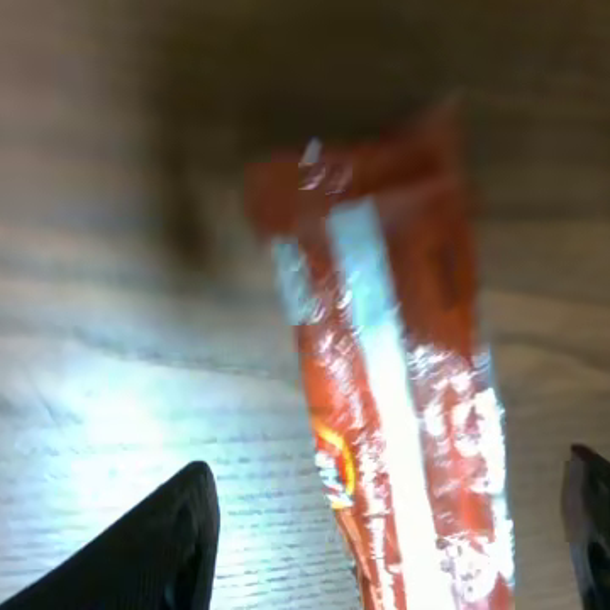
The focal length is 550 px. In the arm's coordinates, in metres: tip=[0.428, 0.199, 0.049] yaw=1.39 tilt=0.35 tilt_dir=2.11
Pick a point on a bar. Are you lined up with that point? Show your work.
Bar: pixel (397, 422)
Going straight down, the gripper lands at: (330, 413)
Error right in the image ≈ 0.017 m
Error up in the image ≈ -0.003 m
Image right, in the arm's axes = (cos(yaw), sin(yaw)) = (cos(1.39), sin(1.39)) = (0.180, 0.984)
Image up, in the arm's axes = (-sin(yaw), cos(yaw)) = (-0.984, 0.180)
Move = error right × image right + error up × image up = 0.017 × (0.180, 0.984) + (-0.003) × (-0.984, 0.180) = (0.006, 0.016) m
New position = tip + move = (0.428, 0.199) + (0.006, 0.016) = (0.434, 0.215) m
Distance to move = √(0.006² + 0.016²) = 0.017 m
Lined up (within 0.02 m)? 0.017 < 0.02, so yes
